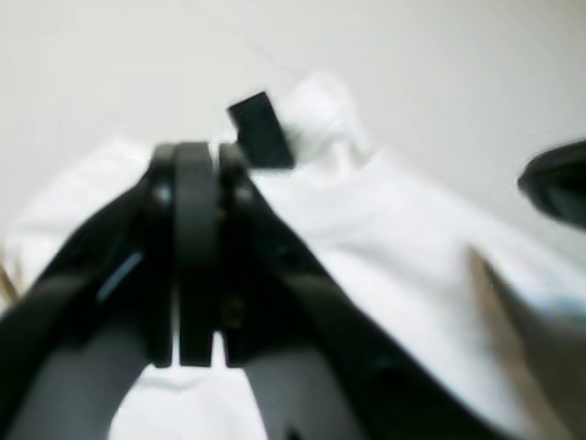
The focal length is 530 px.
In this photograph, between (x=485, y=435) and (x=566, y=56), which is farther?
(x=566, y=56)

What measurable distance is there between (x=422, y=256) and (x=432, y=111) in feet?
0.384

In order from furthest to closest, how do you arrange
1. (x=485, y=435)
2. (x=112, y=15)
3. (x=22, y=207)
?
(x=112, y=15) > (x=22, y=207) > (x=485, y=435)

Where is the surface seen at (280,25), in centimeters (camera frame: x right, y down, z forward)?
(-1.1, -14.3, 39.1)

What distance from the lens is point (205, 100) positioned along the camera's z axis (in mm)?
327

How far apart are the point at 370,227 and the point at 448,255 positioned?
0.040m

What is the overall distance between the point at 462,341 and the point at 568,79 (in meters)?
0.250

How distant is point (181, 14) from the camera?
1.251 ft

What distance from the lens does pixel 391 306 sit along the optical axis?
25.8 centimetres

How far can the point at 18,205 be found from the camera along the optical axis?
0.250 m

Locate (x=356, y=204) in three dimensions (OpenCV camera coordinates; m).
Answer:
(0.032, -0.009, 0.296)

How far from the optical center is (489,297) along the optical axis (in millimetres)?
272

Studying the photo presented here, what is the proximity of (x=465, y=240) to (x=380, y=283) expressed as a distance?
0.187 feet

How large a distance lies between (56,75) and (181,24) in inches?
4.08

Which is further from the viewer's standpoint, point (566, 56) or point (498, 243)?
point (566, 56)

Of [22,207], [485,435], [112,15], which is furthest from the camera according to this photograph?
[112,15]

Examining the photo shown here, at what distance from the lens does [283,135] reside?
309mm

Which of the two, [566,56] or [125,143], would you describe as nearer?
[125,143]

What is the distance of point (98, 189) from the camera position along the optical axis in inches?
10.51

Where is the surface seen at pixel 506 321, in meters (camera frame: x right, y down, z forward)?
(0.094, 0.046, 0.265)

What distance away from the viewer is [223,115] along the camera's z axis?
0.322m

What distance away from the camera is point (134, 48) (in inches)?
13.57

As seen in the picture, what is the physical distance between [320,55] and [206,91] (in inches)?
3.59
